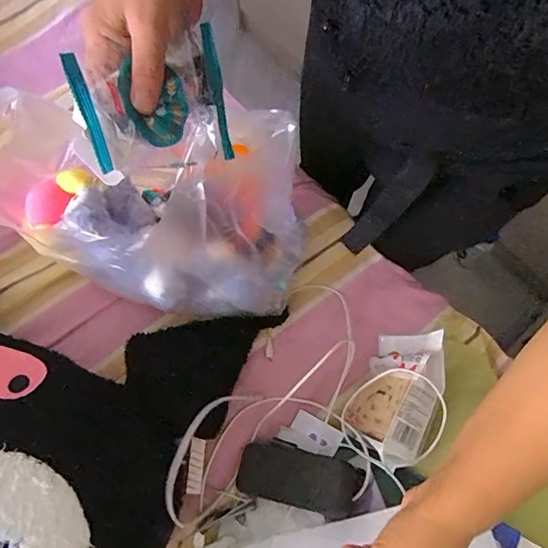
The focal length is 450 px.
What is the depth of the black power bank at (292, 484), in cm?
57.7
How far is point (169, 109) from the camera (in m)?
0.317
